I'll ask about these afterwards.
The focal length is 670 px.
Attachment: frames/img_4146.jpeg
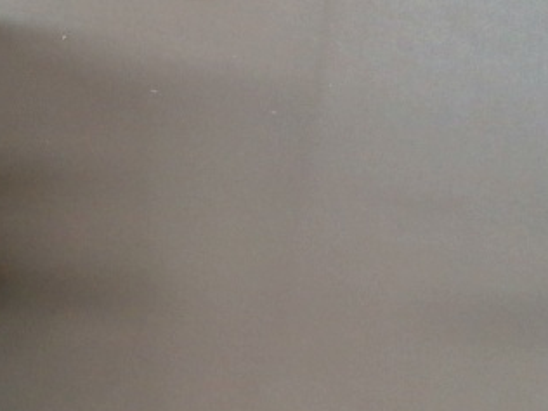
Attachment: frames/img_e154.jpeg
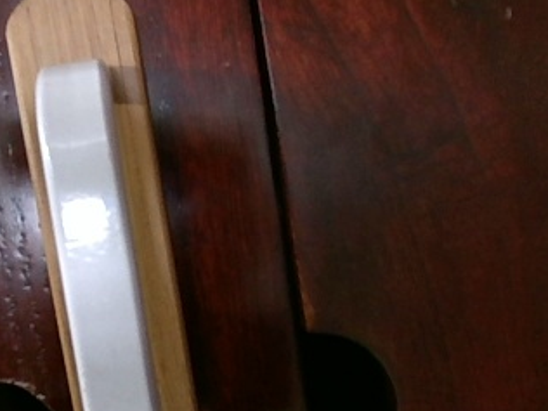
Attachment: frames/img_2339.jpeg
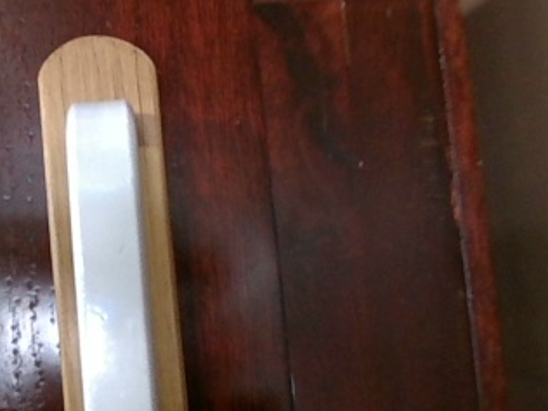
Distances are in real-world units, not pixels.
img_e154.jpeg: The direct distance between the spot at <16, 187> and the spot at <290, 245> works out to seven centimetres.
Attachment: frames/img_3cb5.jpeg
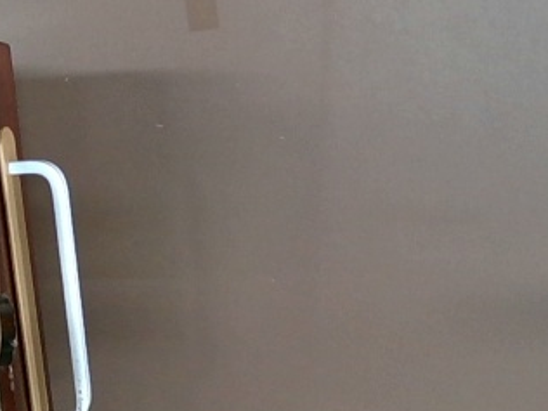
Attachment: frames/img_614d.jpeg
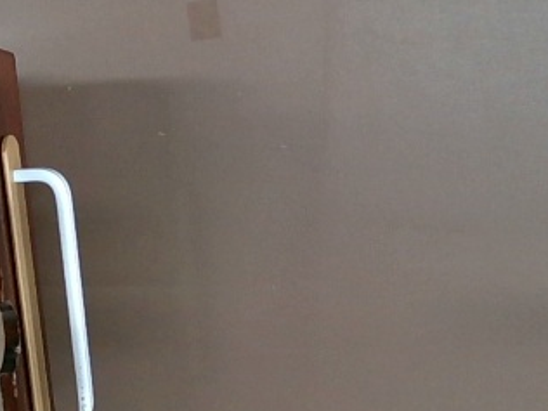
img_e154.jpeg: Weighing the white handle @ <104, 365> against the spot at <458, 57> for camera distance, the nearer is the white handle @ <104, 365>.
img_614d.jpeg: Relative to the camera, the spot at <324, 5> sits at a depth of fifty-two centimetres.
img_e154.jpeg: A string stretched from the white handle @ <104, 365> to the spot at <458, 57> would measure ten centimetres.
